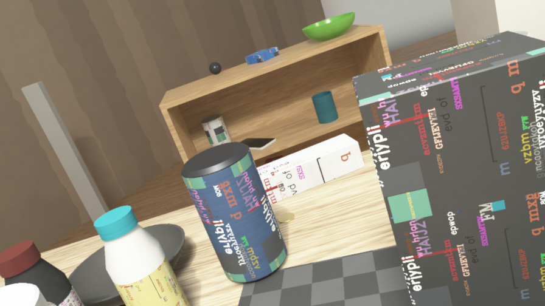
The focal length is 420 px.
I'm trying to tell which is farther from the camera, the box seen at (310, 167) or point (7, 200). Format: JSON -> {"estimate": "point (7, 200)"}
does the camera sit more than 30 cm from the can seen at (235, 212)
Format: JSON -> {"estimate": true}
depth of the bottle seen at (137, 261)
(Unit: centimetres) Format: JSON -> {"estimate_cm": 32.5}
